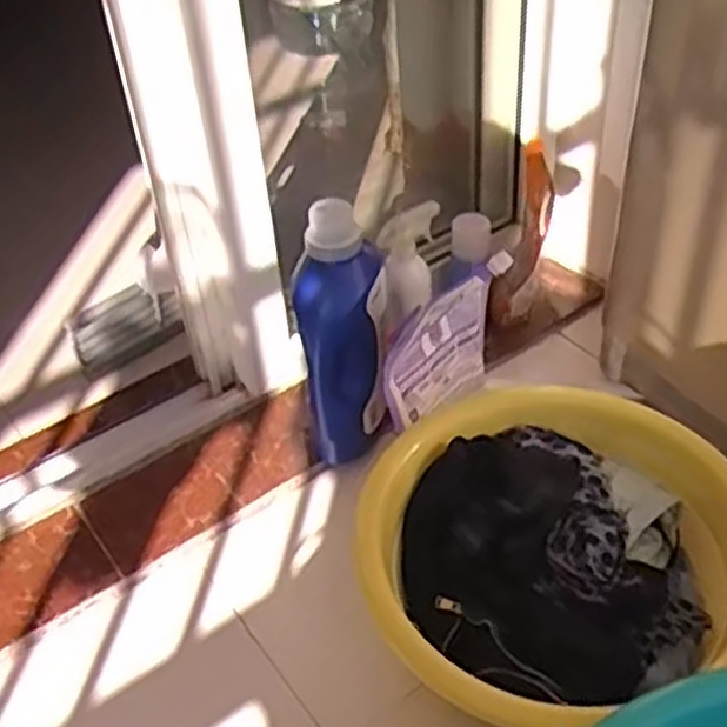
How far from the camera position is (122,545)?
106.5 cm

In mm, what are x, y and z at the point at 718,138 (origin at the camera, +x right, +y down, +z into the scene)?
(334, -212, 868)

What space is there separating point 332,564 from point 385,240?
0.391m

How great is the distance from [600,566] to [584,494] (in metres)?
0.078

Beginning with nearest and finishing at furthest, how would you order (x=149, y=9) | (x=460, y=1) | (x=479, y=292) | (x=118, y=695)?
(x=149, y=9), (x=118, y=695), (x=479, y=292), (x=460, y=1)

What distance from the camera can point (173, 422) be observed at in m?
1.181

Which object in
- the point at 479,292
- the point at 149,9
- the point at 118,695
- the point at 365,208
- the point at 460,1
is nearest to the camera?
the point at 149,9

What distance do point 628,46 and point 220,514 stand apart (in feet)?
2.483

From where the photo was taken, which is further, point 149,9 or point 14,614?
point 14,614

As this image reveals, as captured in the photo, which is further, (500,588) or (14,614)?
(14,614)

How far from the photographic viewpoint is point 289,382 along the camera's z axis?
1.204 m

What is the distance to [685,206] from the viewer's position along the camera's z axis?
0.949 meters

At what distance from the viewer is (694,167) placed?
2.994 ft

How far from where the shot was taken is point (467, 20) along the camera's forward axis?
127.0 cm

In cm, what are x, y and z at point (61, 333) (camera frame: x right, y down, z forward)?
(-42.7, -4.2, 128.4)

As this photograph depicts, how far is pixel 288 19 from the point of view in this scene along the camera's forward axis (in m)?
1.844

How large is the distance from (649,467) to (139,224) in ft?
3.025

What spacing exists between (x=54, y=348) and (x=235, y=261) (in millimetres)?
389

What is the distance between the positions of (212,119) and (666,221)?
48.9 centimetres

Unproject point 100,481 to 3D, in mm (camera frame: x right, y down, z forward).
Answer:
(-325, 146, 1129)

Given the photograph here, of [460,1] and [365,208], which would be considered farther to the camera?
[365,208]

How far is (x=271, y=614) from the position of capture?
1.012 meters

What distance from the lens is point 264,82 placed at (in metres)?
1.759
